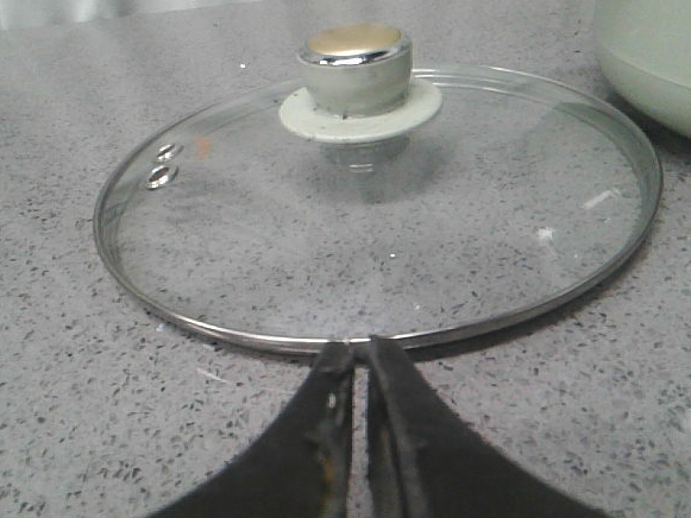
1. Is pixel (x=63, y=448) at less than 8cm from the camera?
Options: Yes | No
No
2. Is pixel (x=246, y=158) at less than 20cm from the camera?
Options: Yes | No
No
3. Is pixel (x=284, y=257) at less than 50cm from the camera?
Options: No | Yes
Yes
